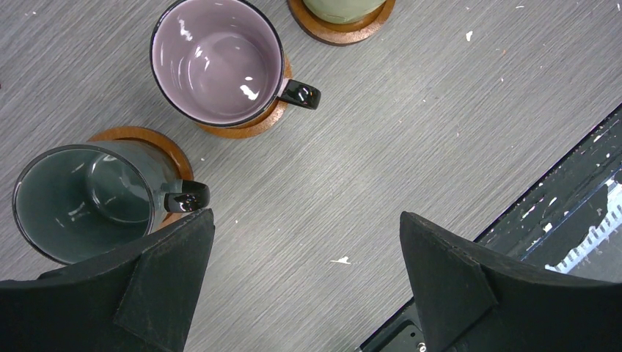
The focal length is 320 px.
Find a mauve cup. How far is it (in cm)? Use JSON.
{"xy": [216, 48], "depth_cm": 28.3}
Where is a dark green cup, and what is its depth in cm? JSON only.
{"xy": [97, 191], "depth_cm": 29.2}
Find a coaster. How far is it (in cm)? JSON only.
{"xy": [335, 34], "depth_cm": 30.4}
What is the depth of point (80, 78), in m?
0.287
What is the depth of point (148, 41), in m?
0.291
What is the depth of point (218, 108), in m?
0.291
